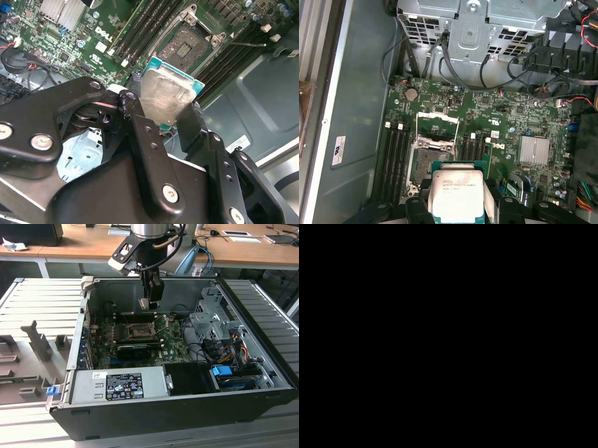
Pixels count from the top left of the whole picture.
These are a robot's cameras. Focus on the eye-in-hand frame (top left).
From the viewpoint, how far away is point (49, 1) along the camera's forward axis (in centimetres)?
23.4

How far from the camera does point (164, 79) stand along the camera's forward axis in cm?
13.7

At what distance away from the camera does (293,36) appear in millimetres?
246

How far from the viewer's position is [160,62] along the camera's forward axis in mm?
134

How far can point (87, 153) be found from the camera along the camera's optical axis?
28.5 centimetres

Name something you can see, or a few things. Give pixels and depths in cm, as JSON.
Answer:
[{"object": "cpu", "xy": [166, 93], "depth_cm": 14.4}]

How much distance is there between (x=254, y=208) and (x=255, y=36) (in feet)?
0.791

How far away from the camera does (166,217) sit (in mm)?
58

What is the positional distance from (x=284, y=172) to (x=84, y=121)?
36.0 centimetres

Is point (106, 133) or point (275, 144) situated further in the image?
point (275, 144)

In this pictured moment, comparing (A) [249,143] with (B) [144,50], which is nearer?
(A) [249,143]

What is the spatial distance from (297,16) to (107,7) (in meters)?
0.242

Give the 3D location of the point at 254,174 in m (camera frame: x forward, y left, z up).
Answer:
(0.101, -0.054, -0.032)

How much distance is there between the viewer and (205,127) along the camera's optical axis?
0.127 metres

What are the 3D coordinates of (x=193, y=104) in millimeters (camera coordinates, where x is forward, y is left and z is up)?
(149, -33, 6)

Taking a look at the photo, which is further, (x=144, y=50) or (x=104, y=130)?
(x=144, y=50)

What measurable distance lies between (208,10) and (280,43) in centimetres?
10.9

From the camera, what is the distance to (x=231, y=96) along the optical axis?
11.26 inches
